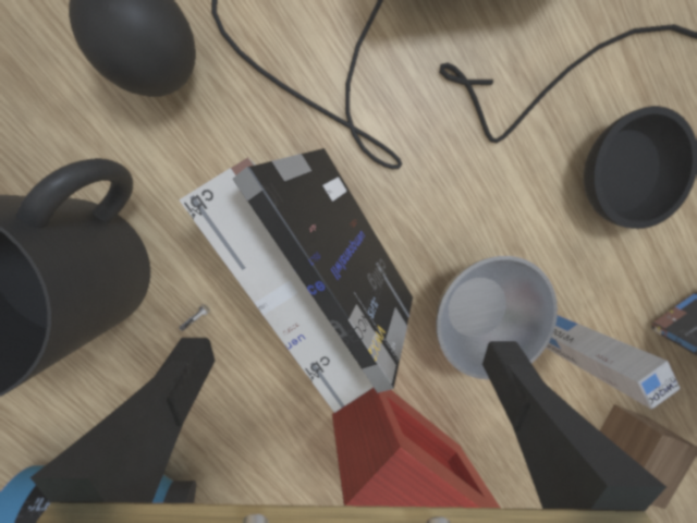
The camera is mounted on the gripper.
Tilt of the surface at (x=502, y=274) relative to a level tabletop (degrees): 48
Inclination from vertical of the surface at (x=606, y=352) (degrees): 0
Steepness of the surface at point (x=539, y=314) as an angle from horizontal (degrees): 62
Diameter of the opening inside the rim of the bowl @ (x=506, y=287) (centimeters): 7.8
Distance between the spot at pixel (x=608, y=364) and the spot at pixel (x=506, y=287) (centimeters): 7.0
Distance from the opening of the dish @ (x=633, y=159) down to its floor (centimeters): 1.5
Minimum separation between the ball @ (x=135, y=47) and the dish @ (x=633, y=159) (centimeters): 24.9
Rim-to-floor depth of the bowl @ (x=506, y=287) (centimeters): 2.5
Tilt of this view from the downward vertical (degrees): 12
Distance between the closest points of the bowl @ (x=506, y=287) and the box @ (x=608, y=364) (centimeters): 1.5
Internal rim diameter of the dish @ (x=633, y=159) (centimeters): 7.1
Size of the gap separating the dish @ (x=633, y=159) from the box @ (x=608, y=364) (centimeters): 7.4
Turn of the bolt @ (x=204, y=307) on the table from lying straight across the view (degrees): 39
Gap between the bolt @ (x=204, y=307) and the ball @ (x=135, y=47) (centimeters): 12.0
